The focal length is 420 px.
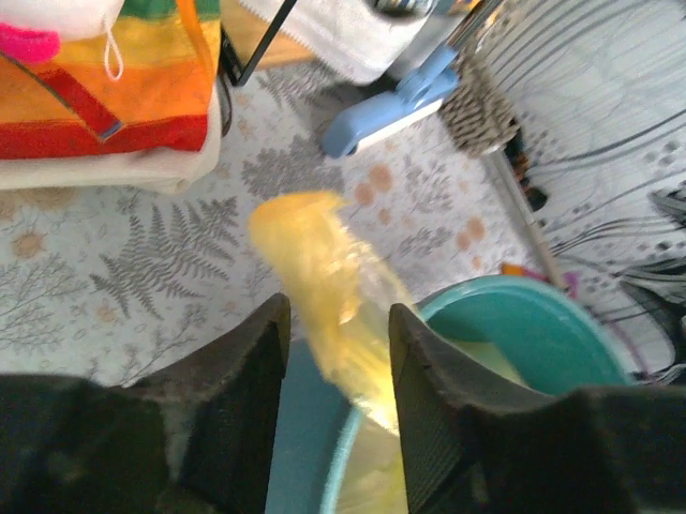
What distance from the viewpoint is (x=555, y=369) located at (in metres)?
0.27

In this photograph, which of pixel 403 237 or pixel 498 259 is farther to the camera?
pixel 498 259

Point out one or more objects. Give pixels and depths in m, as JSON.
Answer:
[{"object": "striped bag", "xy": [106, 85], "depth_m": 0.341}]

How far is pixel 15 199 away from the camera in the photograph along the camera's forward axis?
33.6 cm

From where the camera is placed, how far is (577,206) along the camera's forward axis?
28.38 inches

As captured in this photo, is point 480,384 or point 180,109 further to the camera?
point 180,109

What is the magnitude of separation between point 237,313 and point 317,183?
18.4 cm

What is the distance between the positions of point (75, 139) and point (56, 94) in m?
0.04

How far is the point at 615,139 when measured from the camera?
0.64 m

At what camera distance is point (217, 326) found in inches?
15.80

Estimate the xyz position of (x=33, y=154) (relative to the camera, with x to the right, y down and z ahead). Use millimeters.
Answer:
(-237, -83, 315)

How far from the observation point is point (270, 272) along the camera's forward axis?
442 mm

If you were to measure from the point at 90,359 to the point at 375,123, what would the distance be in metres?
0.38

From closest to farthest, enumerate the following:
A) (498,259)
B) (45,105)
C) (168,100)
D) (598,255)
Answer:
(45,105) < (168,100) < (498,259) < (598,255)

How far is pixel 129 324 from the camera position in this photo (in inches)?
14.23

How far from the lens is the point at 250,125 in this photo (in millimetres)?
467

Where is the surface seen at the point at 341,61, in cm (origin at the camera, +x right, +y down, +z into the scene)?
(-0.2, -23.8, 48.8)

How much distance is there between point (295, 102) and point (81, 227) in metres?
0.28
